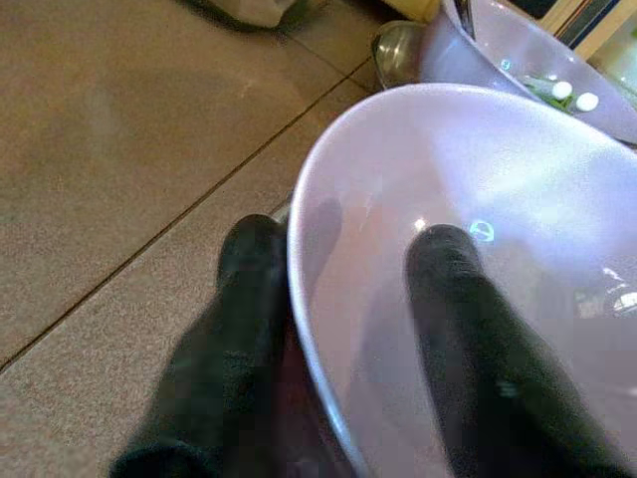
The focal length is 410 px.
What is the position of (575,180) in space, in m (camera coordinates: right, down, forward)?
(0.095, -0.022, 0.148)

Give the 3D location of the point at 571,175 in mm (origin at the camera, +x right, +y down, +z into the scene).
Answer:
(94, -23, 148)

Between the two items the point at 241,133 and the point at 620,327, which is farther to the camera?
the point at 241,133

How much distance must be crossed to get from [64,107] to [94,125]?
0.54 inches

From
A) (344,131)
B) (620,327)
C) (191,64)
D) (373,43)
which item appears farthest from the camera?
(373,43)

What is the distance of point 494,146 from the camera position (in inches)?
5.67

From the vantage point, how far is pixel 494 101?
13.3 centimetres

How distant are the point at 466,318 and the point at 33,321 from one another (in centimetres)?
11.4

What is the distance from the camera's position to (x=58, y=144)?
0.147 meters

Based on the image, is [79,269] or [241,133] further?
[241,133]

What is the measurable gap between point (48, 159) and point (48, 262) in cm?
4.3

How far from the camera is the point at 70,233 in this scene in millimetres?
130

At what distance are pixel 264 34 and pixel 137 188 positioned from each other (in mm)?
150

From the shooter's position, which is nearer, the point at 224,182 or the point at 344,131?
the point at 344,131

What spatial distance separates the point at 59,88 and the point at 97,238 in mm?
76

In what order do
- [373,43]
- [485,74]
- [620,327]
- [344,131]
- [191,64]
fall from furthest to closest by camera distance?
[373,43]
[191,64]
[485,74]
[620,327]
[344,131]

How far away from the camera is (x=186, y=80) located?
196 millimetres

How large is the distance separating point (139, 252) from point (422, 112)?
0.343 ft

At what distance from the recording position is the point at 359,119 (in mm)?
112

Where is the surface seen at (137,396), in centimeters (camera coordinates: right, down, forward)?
(-5.0, 4.4, 11.0)

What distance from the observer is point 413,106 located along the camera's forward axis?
0.125m

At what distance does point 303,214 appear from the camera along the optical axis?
0.088 meters

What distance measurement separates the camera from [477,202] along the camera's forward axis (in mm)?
153
